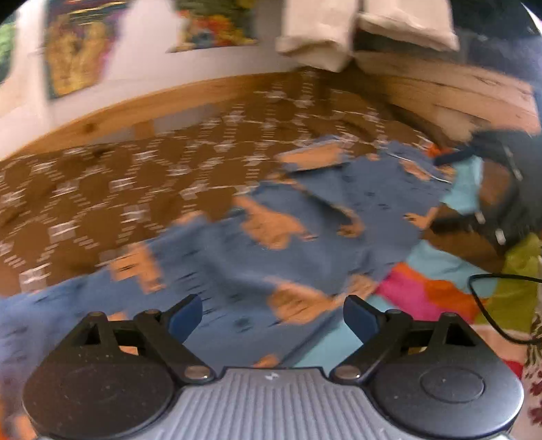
- Checking: how far is the striped colourful cover located at (425, 290) from my camera right now?
- About 21.1 centimetres
- Which one is more in the foreground, pixel (177, 40) or the blue pants located at (270, 238)?
- The blue pants located at (270, 238)
- How far is the brown patterned blanket located at (131, 189) located from the striped colourful cover located at (425, 290)?
- About 40.9 centimetres
- Pixel (362, 56) and the brown patterned blanket located at (131, 189): which one is nearer to the camera?
- The brown patterned blanket located at (131, 189)
